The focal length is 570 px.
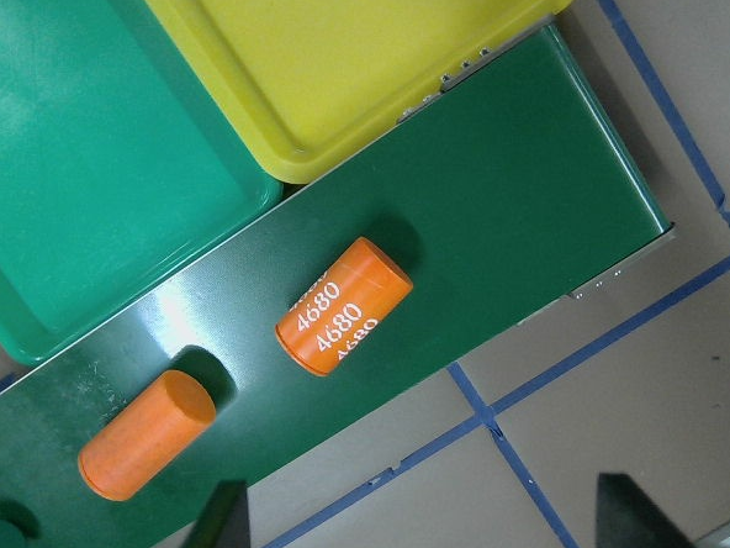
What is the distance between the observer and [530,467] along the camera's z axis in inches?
18.37

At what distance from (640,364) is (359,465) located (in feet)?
0.790

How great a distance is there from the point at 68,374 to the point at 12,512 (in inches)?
4.41

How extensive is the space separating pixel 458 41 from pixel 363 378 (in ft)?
0.827

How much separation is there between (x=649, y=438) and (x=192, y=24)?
1.542ft

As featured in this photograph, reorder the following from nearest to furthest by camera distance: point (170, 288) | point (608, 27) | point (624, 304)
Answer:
point (170, 288)
point (608, 27)
point (624, 304)

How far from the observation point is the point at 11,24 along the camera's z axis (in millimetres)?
430

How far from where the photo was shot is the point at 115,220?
448 mm

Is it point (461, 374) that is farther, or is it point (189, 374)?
point (461, 374)

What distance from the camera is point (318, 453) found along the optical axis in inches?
18.57

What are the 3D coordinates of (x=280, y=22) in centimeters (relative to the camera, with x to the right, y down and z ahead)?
(-6.1, -18.3, 42.2)

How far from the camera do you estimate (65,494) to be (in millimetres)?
405

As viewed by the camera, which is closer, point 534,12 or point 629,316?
point 534,12

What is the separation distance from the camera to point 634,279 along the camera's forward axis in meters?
0.441

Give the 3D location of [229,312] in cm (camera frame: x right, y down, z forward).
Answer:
(-9.0, 2.6, 38.5)

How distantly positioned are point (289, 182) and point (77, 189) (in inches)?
6.69

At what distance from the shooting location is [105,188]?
1.458 ft

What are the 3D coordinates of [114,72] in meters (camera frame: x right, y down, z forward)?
(-0.186, -0.150, 0.432)

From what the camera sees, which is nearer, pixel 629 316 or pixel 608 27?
pixel 608 27

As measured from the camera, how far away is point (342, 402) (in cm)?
39.0

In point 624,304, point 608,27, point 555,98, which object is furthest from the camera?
point 624,304

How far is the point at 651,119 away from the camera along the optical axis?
423 mm

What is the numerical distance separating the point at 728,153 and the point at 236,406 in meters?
0.404
